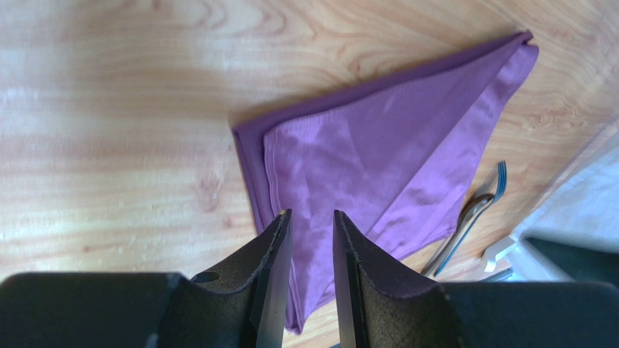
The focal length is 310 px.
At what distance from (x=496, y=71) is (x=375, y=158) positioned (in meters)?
0.122

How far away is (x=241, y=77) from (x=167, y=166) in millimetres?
60

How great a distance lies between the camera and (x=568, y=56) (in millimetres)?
313

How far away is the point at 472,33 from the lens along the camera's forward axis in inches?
8.74

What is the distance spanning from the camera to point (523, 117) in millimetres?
340

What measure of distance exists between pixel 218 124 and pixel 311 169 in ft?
0.239

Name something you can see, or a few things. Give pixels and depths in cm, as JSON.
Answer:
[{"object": "utensils", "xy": [474, 210], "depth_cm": 39.5}, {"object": "tabletop", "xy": [95, 108], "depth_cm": 13.1}, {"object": "napkin", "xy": [377, 166], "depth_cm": 25.2}]

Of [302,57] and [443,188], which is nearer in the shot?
[302,57]

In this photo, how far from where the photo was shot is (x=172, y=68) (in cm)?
13.7

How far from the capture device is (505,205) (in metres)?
0.478

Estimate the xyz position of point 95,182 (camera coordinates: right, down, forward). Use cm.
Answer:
(-10.4, 0.2, 14.8)

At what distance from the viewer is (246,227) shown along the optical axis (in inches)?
8.57

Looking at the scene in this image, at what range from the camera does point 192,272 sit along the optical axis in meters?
0.215

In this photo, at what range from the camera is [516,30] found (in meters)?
0.246

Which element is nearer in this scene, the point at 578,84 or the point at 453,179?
the point at 453,179

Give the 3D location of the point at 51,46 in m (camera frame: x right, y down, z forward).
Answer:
(-0.095, -0.048, 0.113)

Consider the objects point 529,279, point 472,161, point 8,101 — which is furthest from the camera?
point 529,279

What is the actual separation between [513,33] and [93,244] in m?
0.324
